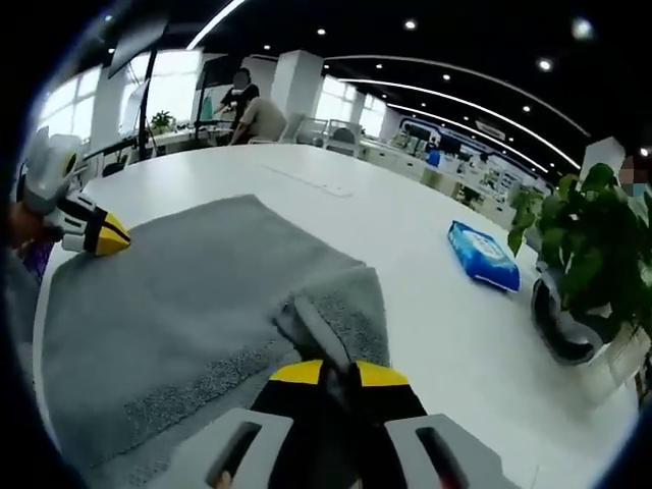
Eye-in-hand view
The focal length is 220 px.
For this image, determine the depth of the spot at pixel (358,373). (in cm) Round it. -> 9 cm.
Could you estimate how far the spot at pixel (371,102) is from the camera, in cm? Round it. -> 499 cm.
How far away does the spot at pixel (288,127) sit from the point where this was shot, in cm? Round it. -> 172 cm.
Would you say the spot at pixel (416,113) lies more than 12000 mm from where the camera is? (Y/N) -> N.
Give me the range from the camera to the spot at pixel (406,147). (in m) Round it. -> 4.63 m.
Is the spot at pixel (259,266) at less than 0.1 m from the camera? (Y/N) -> N.
